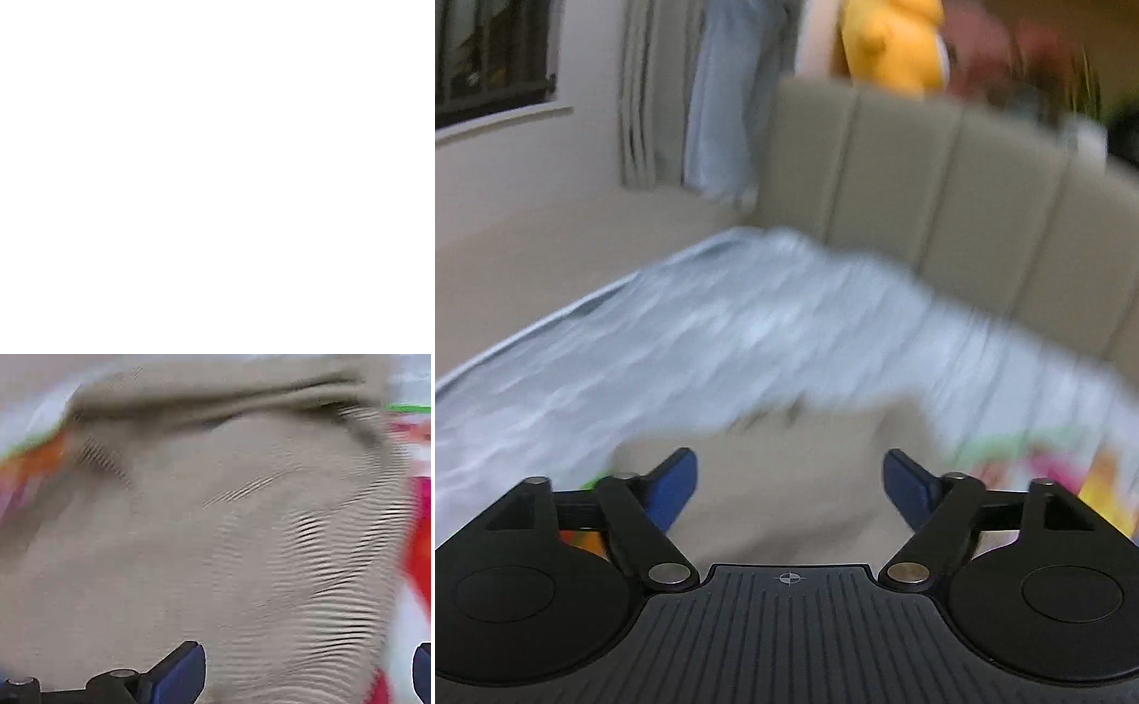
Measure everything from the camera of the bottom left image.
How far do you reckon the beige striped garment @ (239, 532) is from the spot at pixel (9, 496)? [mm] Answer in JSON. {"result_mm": 252}
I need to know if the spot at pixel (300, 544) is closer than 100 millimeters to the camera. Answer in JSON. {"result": false}
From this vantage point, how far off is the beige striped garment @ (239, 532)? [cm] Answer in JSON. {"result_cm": 22.3}
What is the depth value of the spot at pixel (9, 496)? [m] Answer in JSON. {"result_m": 0.379}
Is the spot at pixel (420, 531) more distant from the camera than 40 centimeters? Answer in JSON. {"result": false}
